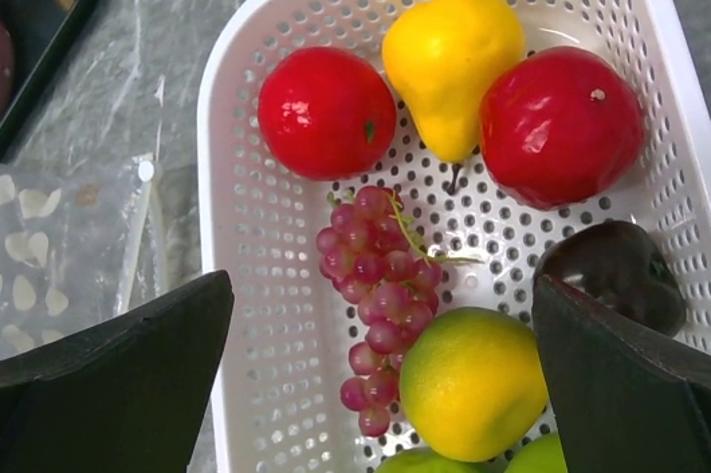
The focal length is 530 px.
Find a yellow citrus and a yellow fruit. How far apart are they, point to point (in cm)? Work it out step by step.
Yellow citrus: pixel (474, 385), depth ≈ 23.0 cm
Yellow fruit: pixel (451, 60), depth ≈ 26.5 cm
Offset in the image plane ≈ 15.2 cm
Depth offset = 26.5 - 23.0 = 3.5 cm
Total distance = sqrt(offset in the image plane^2 + depth offset^2) = sqrt(15.2^2 + 3.5^2) = 15.6 cm
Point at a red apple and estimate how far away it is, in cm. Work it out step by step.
Pixel: (326, 113)
Edge pixels: (258, 113), (396, 113)
Size in the image = 396 - 258 = 138 px
True size ≈ 7.8 cm
Distance = focal length * true size / size in the image = 530 * 7.8 / 138 = 30.0 cm
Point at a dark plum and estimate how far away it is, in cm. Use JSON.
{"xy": [617, 271], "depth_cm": 22.7}
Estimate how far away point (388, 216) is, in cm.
29.8
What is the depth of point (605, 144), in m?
0.229
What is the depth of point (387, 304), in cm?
27.2
